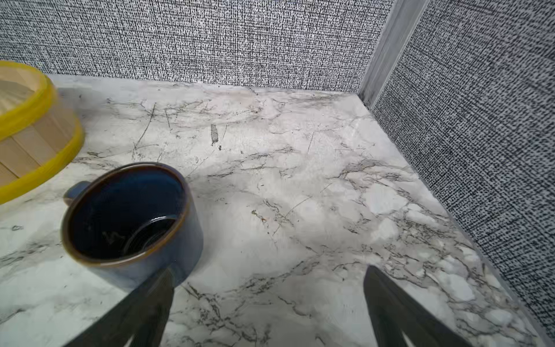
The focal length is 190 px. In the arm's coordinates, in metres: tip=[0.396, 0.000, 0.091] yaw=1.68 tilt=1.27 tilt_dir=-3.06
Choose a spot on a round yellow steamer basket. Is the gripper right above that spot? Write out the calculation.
Round yellow steamer basket: pixel (41, 130)
Where the gripper would land: (257, 315)
Gap right in the picture ≈ -0.223 m
Gap up in the picture ≈ 0.130 m
Picture right, in the arm's axes = (cos(yaw), sin(yaw)) = (cos(1.68), sin(1.68)) = (-0.109, 0.994)
Picture up, in the arm's axes = (-sin(yaw), cos(yaw)) = (-0.994, -0.109)
Move = gap right × picture right + gap up × picture up = -0.223 × (-0.109, 0.994) + 0.130 × (-0.994, -0.109) = (-0.105, -0.236) m
Goal = tip + move = (0.396, 0.000) + (-0.105, -0.236) = (0.291, -0.236) m
Length of the move = √((-0.105)² + (-0.236)²) = 0.258 m
Lined up (within 0.02 m)? 0.258 ≥ 0.02, so no
